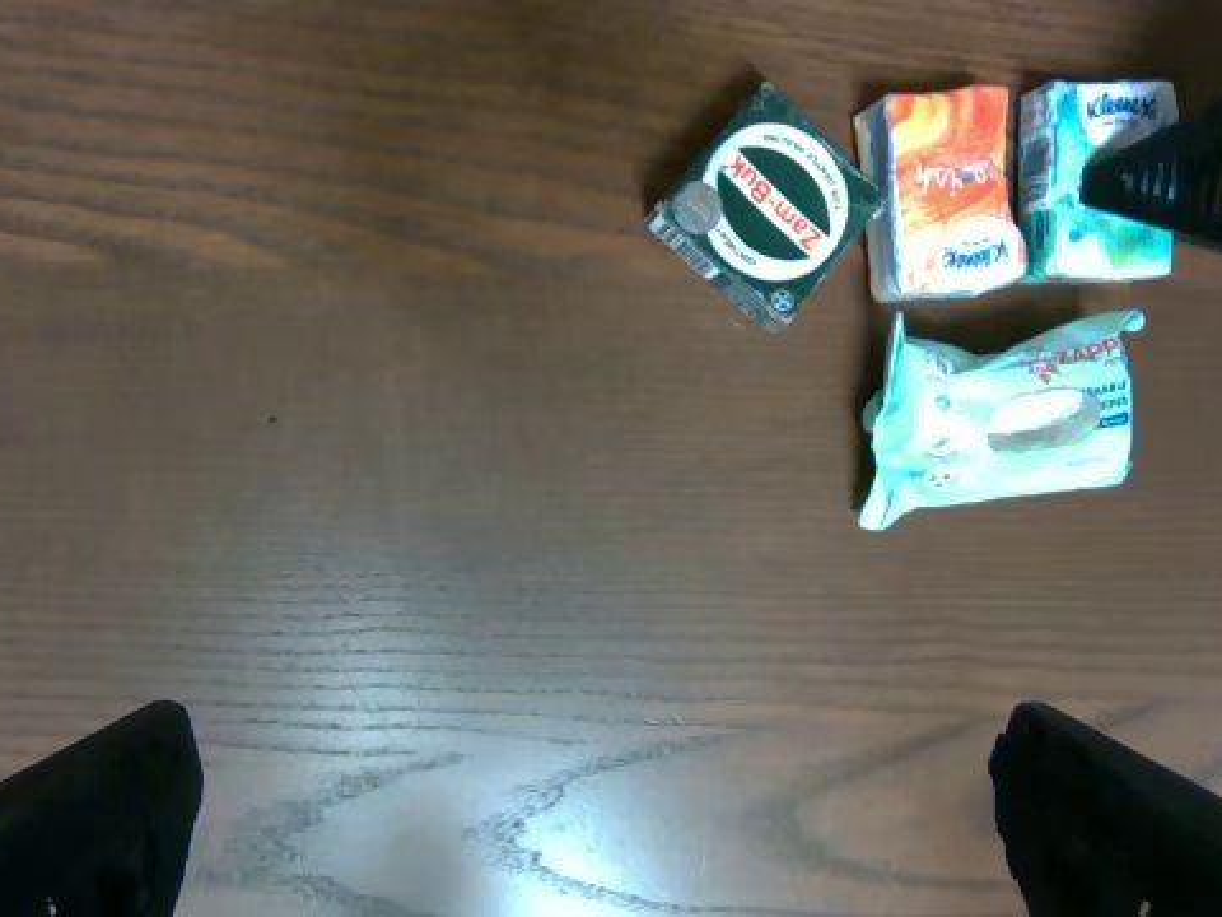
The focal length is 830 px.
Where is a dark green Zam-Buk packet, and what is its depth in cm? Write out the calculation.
Pixel: (762, 217)
Edge pixels: (707, 279), (828, 144)
Apparent size = √((828 − 707)² + (279 − 144)²) = 181 px
Real size ≈ 6.6 cm
Depth = focal length × real size ÷ apparent size = 830 × 6.6 ÷ 181 = 30.3 cm
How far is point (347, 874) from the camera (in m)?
0.312
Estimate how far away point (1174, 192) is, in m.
0.296
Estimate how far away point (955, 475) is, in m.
0.308
